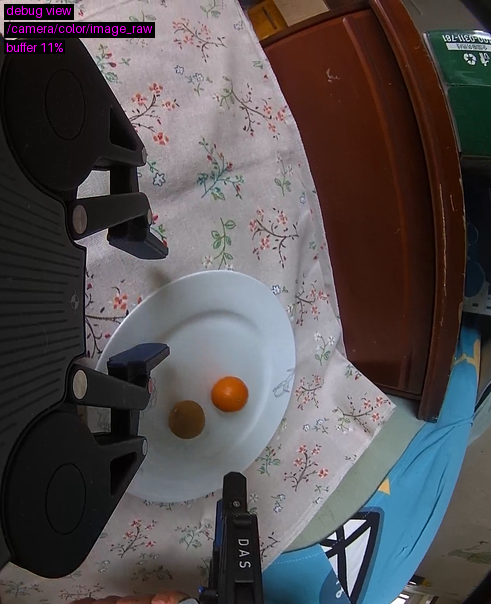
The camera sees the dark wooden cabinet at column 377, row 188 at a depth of 22 cm.
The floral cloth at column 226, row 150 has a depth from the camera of 20 cm.
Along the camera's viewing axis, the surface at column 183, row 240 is 19 cm out.
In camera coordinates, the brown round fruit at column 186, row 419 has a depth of 19 cm.
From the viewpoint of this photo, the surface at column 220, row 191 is 21 cm away.
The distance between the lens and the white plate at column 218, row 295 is 21 cm.
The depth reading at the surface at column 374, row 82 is 16 cm.
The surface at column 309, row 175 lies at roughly 26 cm from the camera.
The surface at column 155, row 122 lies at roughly 16 cm from the camera.
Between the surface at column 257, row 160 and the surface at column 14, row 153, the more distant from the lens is the surface at column 257, row 160.
